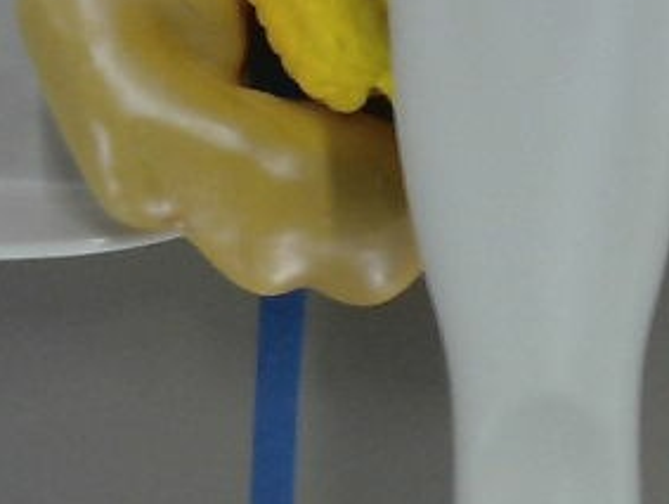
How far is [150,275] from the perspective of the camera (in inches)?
9.56

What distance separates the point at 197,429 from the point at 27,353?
0.138 ft

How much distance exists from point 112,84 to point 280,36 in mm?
32

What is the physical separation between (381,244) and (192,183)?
35 millimetres

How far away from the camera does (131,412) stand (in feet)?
0.818

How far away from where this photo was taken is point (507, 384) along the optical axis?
13.2 cm

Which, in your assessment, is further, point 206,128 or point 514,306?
point 206,128

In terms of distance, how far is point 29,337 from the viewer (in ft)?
0.827

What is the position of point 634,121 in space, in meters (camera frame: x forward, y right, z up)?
(0.129, 0.036, 0.016)

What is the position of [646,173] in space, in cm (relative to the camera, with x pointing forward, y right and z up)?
(13.1, 3.8, 1.0)

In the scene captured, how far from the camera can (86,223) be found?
22.1cm

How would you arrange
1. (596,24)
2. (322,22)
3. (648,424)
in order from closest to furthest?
(596,24)
(322,22)
(648,424)

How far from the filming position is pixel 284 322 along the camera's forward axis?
237mm

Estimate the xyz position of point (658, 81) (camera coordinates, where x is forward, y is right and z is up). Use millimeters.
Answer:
(130, 39, 21)

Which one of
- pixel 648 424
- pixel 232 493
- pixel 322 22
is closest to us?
pixel 322 22

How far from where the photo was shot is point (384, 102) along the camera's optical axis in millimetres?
203

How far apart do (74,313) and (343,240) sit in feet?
0.261

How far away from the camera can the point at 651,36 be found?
0.129 meters

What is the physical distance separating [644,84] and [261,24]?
9.5 cm

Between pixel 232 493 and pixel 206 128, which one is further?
pixel 232 493

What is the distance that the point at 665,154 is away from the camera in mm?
132

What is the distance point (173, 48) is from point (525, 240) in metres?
0.093
